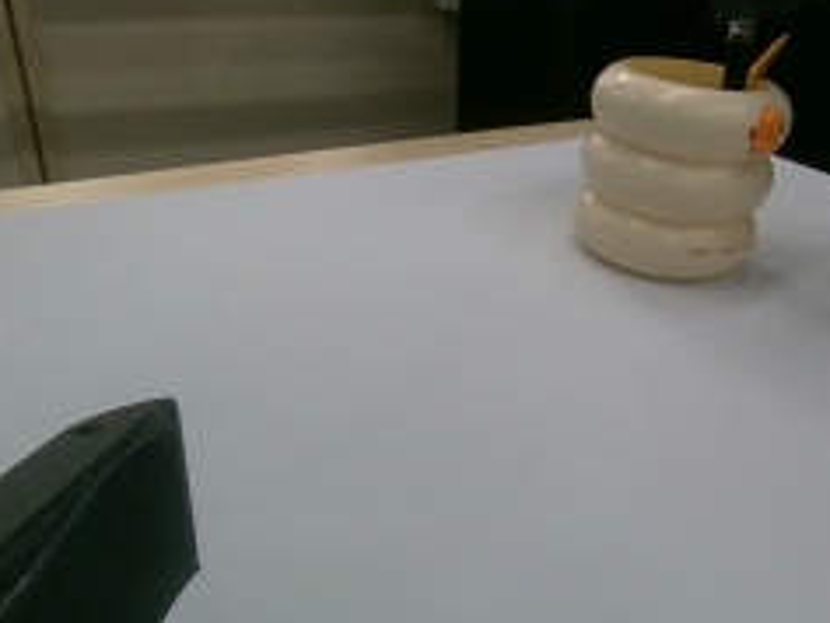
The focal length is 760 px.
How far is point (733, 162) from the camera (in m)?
0.370
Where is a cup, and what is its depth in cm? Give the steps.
Location: (684, 138)
Edge pixels: (582, 153), (769, 185)
Size in the image = sqrt((769 - 582)^2 + (185 - 153)^2) = 190 px
Real size: about 9.6 cm
Distance = focal length * real size / size in the image = 760 * 9.6 / 190 = 38.4 cm
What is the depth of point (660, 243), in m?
0.392
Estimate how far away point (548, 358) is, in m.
0.327
